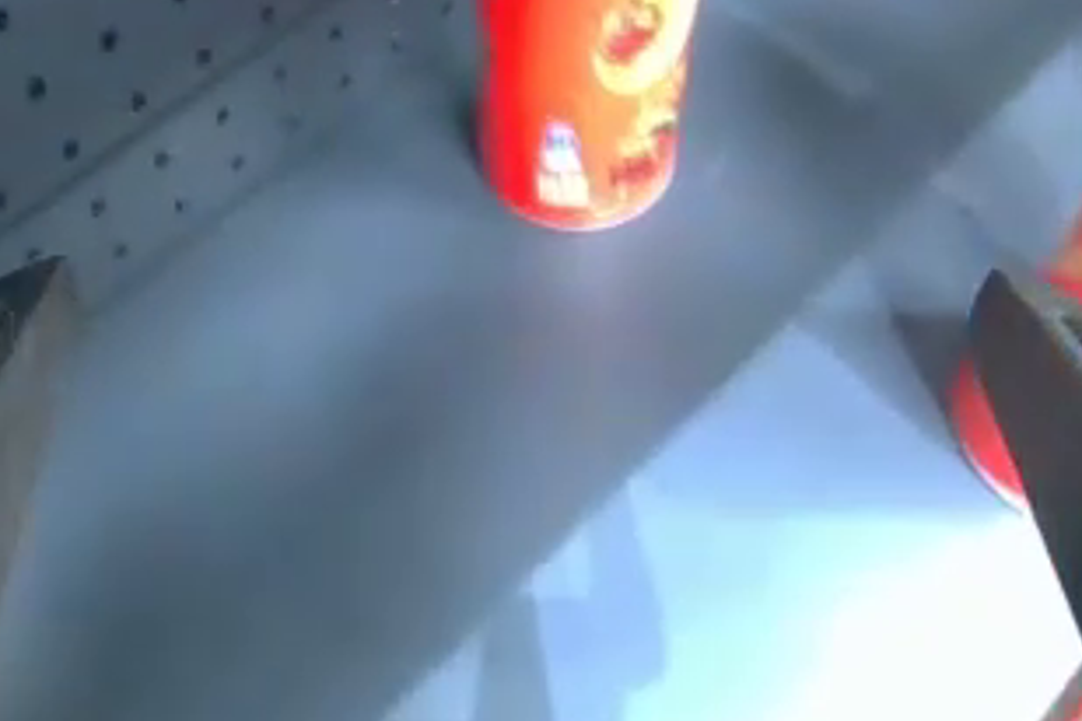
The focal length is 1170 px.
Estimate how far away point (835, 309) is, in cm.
36.9
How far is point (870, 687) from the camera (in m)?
0.310
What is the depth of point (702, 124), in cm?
41.1
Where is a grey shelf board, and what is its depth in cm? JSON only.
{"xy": [541, 649], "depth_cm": 32.1}
